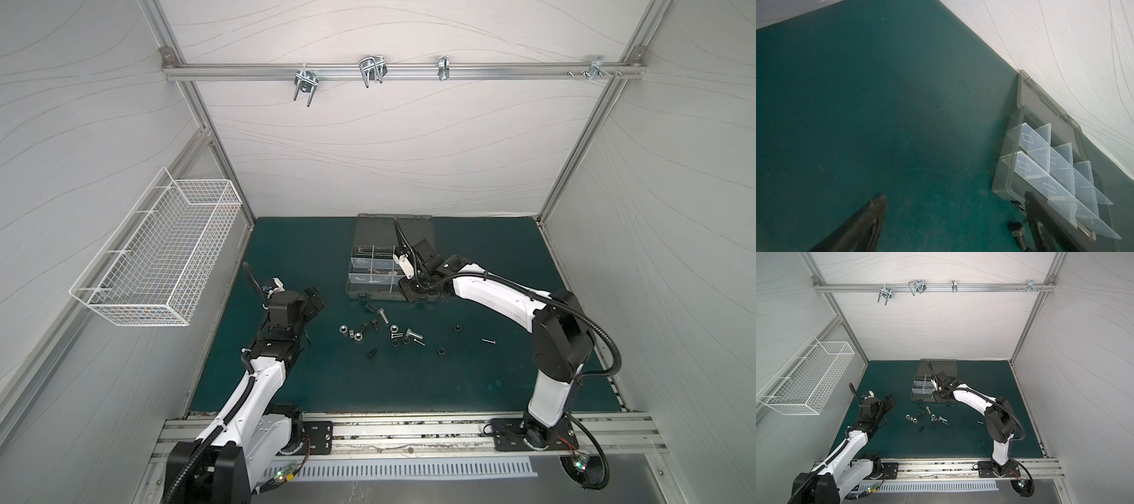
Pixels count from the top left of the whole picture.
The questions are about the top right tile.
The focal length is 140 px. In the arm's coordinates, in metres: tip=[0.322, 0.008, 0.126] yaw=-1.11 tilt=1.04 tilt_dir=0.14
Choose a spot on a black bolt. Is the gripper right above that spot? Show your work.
Black bolt: at (1017, 233)
Where the gripper would land: (910, 203)
Offset right in the picture ≈ 0.170 m
Offset up in the picture ≈ -0.041 m
Picture right, in the arm's axes = (cos(yaw), sin(yaw)) = (cos(-1.11), sin(-1.11)) = (0.445, -0.896)
Picture up, in the arm's axes = (-sin(yaw), cos(yaw)) = (0.896, 0.445)
Move = offset right * picture right + offset up * picture up = 0.170 * (0.445, -0.896) + (-0.041) * (0.896, 0.445) = (0.039, -0.171) m
Target = tip + move = (0.322, 0.008) + (0.039, -0.171) = (0.361, -0.163) m
Distance to move = sqrt(0.039^2 + (-0.171)^2) = 0.175 m
Lined up (within 0.02 m)? 0.175 >= 0.02, so no
